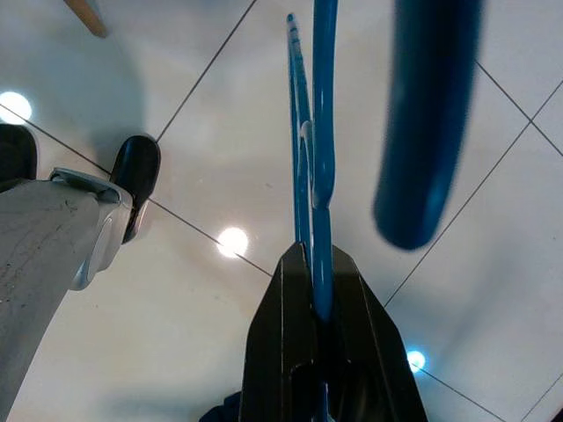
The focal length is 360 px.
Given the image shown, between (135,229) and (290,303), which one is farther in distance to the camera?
(135,229)

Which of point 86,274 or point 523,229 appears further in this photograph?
point 523,229

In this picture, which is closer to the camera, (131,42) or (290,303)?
(290,303)

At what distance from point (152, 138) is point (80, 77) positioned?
143 millimetres

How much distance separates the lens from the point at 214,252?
0.657 metres

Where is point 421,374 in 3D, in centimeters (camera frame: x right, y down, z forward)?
(32.6, 39.6, 83.3)

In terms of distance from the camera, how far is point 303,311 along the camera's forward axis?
73mm

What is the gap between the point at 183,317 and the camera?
2.210 feet

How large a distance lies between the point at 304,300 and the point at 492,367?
1003mm

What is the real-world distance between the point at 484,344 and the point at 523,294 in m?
0.151

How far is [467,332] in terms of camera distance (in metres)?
0.835

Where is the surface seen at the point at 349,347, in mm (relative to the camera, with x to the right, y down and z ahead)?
(12, 26, 66)

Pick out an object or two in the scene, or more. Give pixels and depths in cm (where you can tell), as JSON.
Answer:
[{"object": "blue hanger", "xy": [315, 124]}, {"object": "tiled floor", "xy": [202, 157], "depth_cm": 62.0}]

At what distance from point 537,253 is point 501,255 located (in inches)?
3.67

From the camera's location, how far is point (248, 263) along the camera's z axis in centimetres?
66.6

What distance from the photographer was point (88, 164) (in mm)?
586

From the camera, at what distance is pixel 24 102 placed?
1.813 feet

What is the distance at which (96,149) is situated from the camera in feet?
1.915
